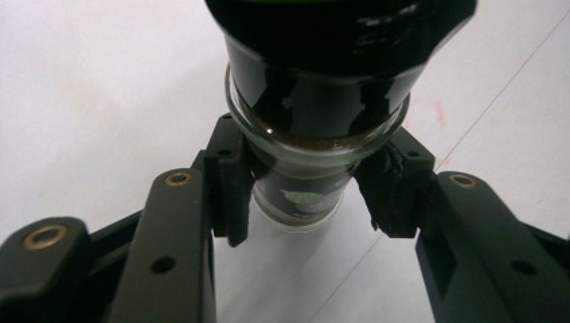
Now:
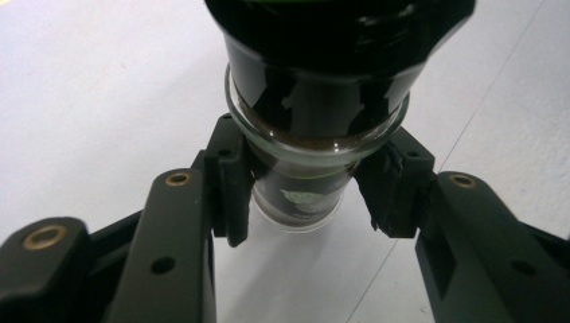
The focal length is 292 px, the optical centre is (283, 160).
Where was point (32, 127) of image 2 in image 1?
out of view
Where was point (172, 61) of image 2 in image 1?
out of view
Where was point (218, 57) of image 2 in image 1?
out of view
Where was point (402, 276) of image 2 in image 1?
[555, 53]
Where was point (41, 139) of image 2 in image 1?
out of view
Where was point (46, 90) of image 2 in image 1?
out of view
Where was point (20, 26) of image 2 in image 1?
out of view
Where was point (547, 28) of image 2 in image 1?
out of view
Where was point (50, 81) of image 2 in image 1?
out of view
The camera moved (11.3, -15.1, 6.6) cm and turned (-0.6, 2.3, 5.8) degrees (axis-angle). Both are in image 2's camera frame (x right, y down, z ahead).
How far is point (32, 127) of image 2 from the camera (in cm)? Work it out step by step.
Match in image 1: out of view, so can't triangulate
Estimated depth ≈ 16.3 cm
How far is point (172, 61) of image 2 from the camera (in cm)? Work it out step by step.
Match in image 1: out of view, so can't triangulate
Estimated depth ≈ 18.8 cm
